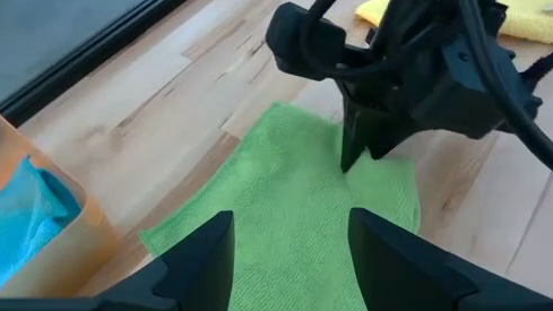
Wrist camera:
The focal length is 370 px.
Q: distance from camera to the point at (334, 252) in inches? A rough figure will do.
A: 11 inches, roughly.
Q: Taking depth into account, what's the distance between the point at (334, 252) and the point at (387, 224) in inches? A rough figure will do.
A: About 7 inches.
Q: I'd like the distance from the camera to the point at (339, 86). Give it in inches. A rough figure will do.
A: The depth is 10 inches.
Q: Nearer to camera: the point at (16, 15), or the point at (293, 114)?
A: the point at (293, 114)
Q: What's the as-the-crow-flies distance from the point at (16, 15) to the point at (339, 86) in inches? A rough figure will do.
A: ~100 inches
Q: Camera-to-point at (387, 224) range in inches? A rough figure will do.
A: 4 inches or so.
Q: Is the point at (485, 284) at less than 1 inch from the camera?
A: No
